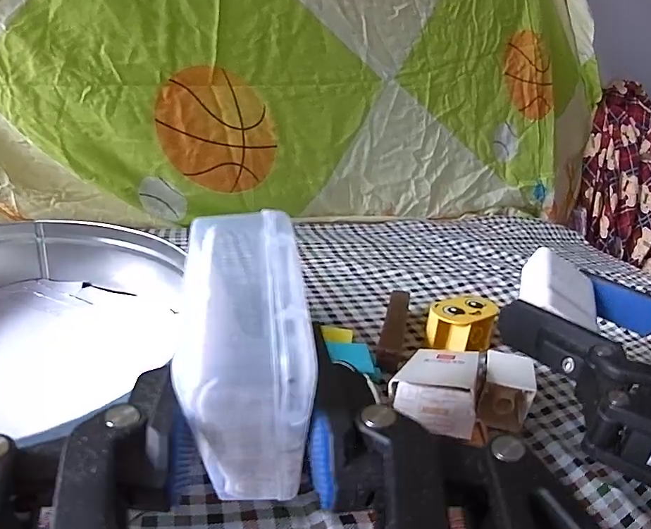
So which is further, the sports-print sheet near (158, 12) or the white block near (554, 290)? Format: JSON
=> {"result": "sports-print sheet"}
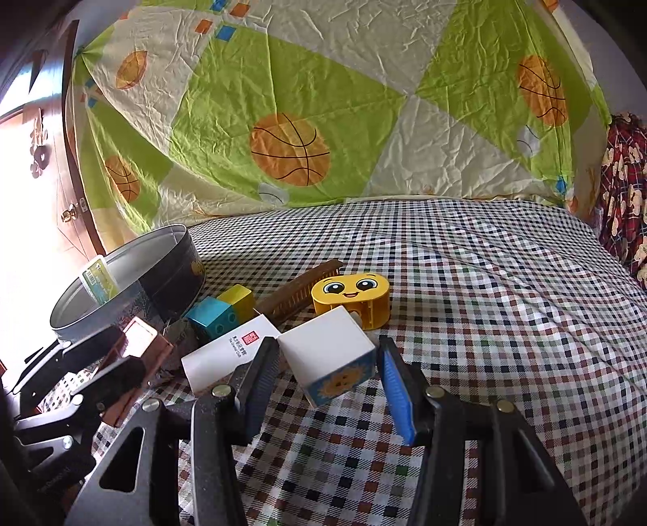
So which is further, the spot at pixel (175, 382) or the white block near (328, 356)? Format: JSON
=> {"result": "spot at pixel (175, 382)"}
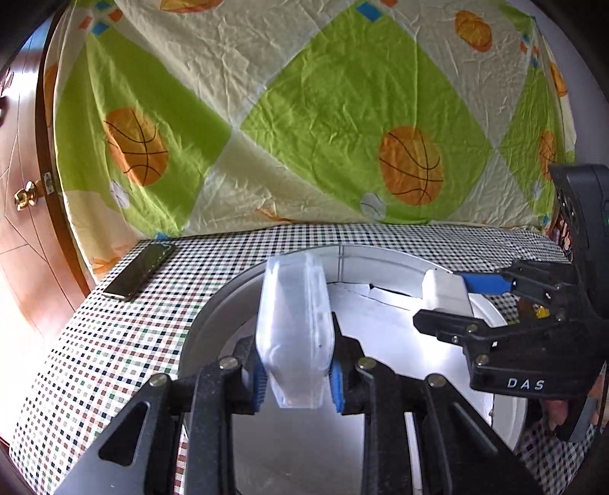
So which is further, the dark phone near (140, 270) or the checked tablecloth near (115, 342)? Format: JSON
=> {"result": "dark phone"}
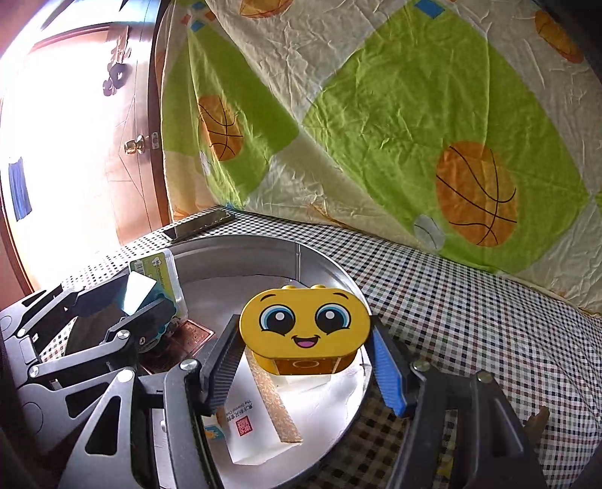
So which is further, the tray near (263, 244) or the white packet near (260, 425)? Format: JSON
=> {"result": "tray"}
